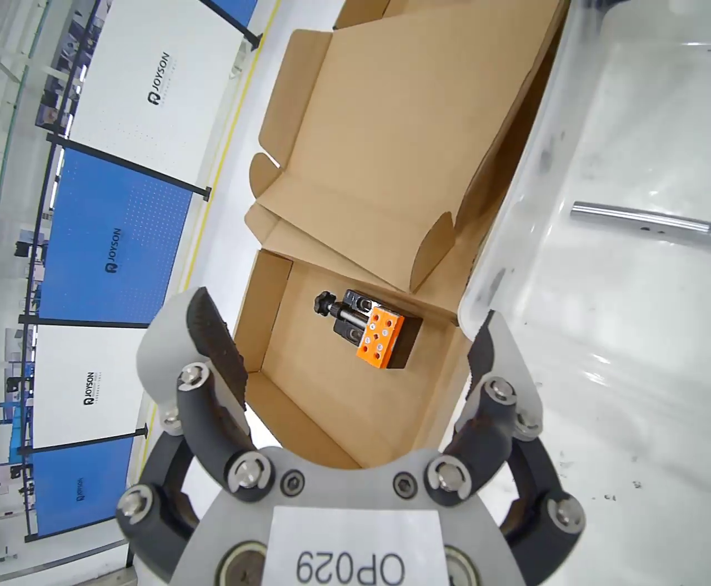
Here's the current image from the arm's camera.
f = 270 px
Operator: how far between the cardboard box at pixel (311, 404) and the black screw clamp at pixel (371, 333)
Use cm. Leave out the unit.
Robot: 16.7
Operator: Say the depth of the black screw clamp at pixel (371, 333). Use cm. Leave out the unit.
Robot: 26.7
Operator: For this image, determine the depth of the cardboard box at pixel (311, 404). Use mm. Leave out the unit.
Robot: 367
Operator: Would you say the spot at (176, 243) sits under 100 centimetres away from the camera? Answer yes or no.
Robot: no
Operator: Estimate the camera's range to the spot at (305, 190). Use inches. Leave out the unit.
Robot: 14.1
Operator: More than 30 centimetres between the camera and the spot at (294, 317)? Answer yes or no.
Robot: yes
